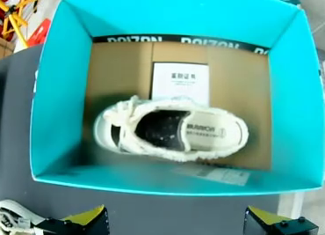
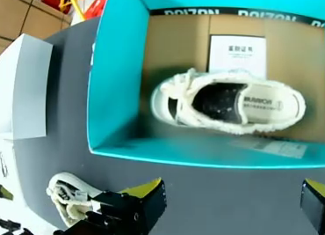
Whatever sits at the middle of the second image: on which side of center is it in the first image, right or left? left
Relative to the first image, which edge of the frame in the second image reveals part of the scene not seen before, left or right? left
